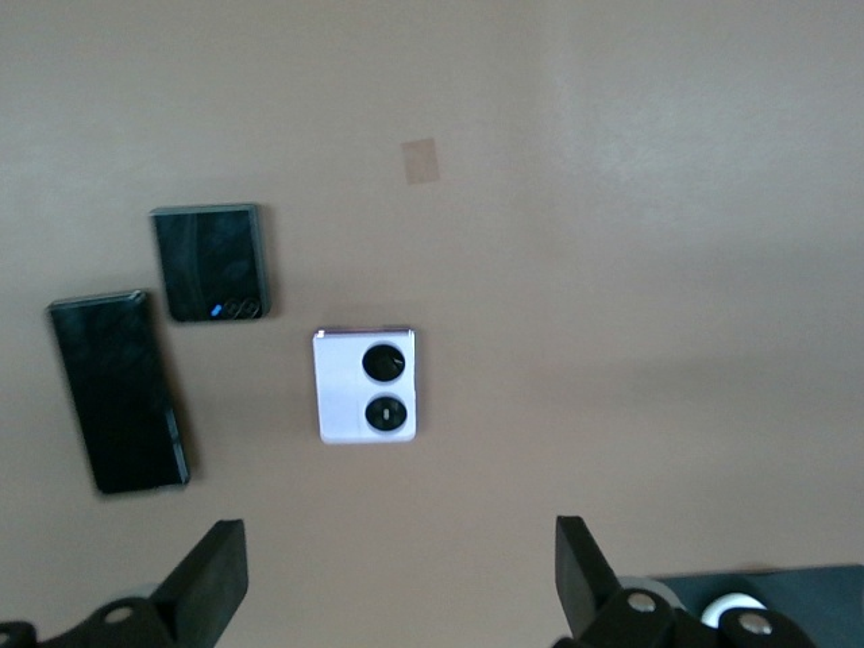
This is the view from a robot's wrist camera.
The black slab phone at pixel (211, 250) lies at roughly 0.372 m from the camera.
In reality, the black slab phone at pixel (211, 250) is 0.073 m wide.
